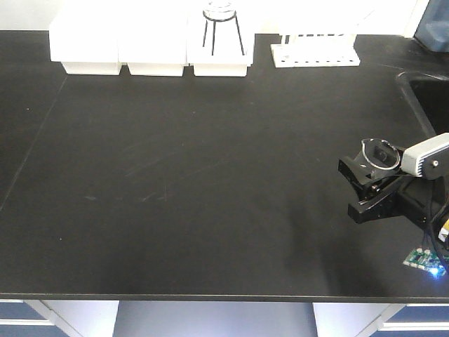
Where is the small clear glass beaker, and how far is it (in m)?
(381, 156), 0.480 m
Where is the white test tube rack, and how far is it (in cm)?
(295, 50), 89.2 cm
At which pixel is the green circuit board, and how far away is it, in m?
(419, 258), 0.380 m
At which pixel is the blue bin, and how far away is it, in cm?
(433, 30), 92.7 cm
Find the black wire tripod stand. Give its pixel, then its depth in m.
(237, 23), 0.969 m
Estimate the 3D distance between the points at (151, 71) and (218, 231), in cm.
46.9
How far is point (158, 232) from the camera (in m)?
0.583
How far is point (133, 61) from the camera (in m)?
0.821
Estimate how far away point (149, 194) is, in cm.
63.3
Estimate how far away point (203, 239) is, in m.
0.574
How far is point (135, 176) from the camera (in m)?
0.657
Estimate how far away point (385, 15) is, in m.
0.960
